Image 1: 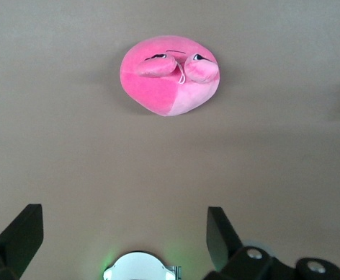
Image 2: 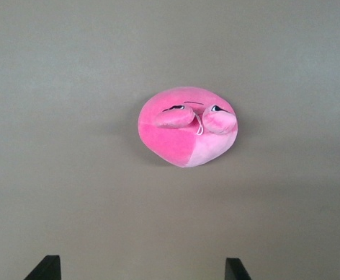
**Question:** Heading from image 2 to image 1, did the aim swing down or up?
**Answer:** down

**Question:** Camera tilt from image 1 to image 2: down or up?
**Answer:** up

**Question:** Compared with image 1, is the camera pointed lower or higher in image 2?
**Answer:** higher

